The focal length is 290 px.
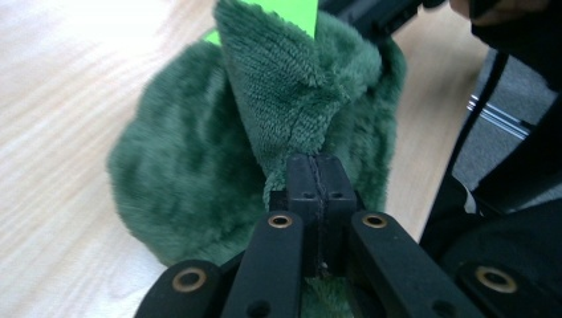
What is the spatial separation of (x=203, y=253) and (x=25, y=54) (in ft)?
0.668

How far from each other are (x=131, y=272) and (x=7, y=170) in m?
0.095

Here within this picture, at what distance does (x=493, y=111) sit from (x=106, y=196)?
3.870 ft

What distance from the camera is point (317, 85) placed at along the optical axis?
100mm

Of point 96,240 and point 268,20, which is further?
point 96,240

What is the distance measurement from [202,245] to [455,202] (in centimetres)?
26.0

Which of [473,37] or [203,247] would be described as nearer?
[203,247]

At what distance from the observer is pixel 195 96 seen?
0.138 metres

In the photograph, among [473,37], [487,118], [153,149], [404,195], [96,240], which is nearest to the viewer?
[153,149]

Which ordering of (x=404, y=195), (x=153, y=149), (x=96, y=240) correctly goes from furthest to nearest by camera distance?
(x=404, y=195) → (x=96, y=240) → (x=153, y=149)

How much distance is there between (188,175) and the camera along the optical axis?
12.9 centimetres

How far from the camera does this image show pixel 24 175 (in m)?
0.163

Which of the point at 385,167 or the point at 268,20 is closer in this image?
the point at 268,20

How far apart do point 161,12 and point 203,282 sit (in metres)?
0.248

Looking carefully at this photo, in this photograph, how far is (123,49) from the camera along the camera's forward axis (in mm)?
214

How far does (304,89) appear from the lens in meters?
0.101

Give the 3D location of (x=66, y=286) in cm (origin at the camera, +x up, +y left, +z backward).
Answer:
(-6.4, 10.7, -14.2)

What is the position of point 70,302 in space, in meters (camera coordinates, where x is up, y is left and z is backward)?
(-0.070, 0.103, -0.139)

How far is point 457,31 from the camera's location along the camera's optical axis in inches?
11.30

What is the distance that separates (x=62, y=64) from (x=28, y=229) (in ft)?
0.384

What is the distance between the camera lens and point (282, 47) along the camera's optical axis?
97mm

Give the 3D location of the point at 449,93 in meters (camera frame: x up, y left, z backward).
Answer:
(0.057, -0.145, -0.245)

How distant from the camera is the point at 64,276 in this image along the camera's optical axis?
0.144 metres
